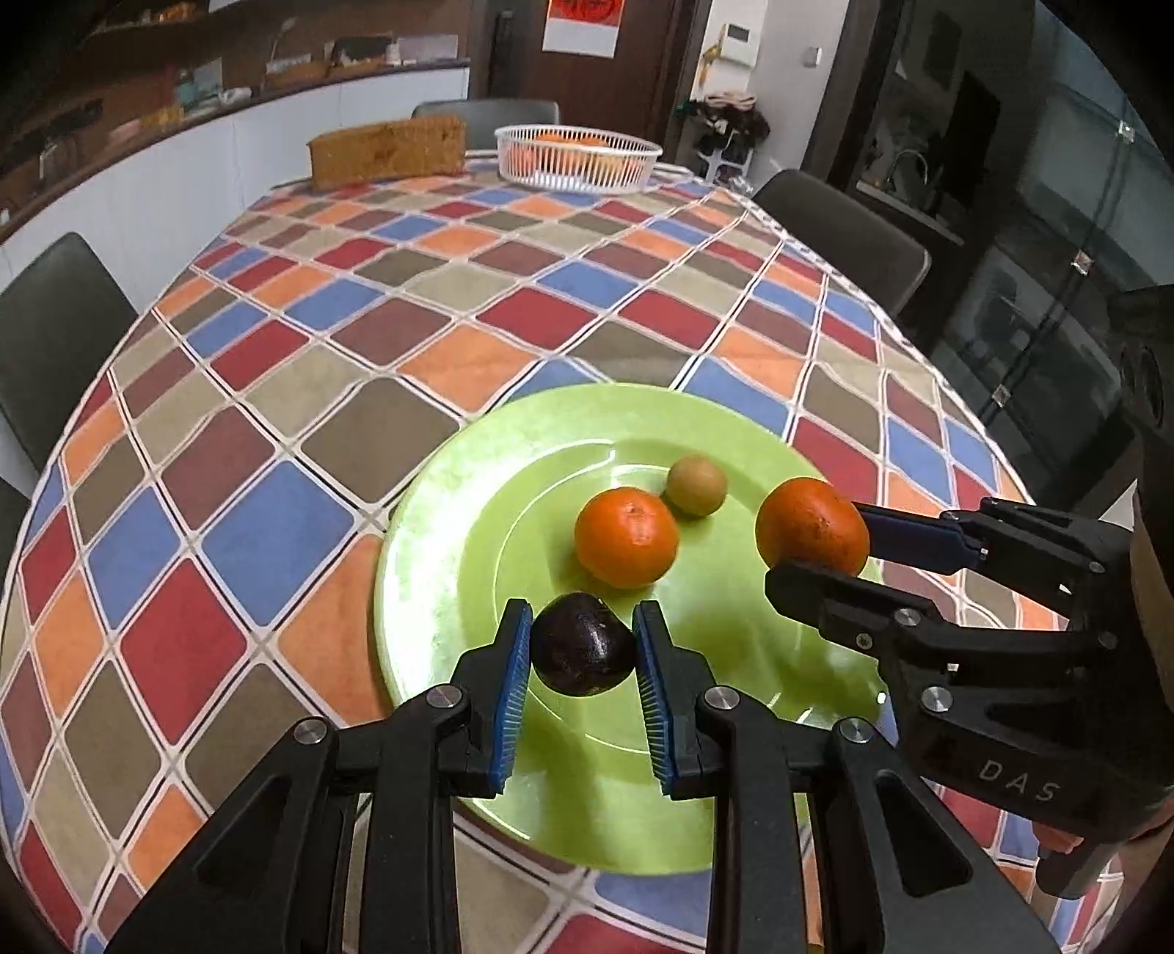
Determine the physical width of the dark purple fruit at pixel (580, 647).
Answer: 2.7 cm
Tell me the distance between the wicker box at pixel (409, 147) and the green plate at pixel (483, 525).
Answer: 66.9 cm
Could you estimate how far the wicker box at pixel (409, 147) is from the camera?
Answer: 49.5 cm
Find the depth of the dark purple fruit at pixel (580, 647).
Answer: 10.5 cm
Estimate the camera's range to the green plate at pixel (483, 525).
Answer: 17.9 cm
